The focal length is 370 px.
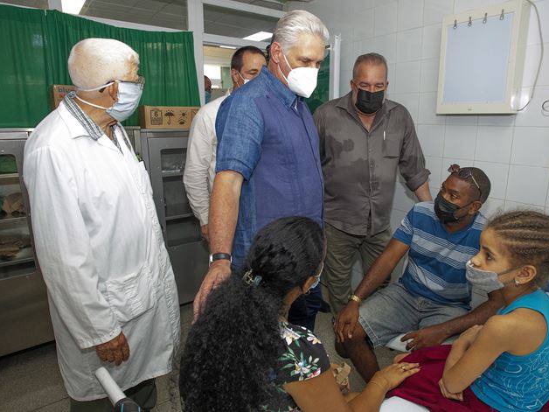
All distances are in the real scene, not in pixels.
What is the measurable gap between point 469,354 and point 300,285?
584mm

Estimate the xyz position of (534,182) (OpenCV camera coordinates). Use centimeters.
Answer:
(151, -14, 206)

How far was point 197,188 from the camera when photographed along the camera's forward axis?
232 cm

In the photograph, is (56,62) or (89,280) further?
(56,62)

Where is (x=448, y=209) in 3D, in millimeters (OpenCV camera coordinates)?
(796, 16, 1657)

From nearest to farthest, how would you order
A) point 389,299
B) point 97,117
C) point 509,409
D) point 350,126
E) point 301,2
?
point 509,409
point 97,117
point 389,299
point 350,126
point 301,2

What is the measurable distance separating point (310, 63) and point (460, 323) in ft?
4.29

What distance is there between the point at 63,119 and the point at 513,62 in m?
2.18

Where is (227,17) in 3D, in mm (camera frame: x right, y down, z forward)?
(-565, -2303, 4587)

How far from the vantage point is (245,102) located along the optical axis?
1.33 metres

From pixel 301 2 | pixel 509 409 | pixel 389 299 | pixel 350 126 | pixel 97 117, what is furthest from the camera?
pixel 301 2

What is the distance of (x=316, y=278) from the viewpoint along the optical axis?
1.13 meters

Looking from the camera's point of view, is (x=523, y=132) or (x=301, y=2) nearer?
(x=523, y=132)

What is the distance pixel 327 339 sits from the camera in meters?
2.54

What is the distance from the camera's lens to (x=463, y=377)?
1.12m

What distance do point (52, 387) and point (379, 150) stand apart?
2.41 m

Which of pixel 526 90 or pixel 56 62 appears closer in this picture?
pixel 526 90

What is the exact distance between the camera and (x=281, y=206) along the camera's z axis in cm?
140

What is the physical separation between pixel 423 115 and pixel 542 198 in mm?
947

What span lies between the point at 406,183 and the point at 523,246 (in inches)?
54.5

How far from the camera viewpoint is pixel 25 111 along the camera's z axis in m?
2.58

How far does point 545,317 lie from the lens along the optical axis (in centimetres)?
106

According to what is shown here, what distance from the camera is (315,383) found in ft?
3.07
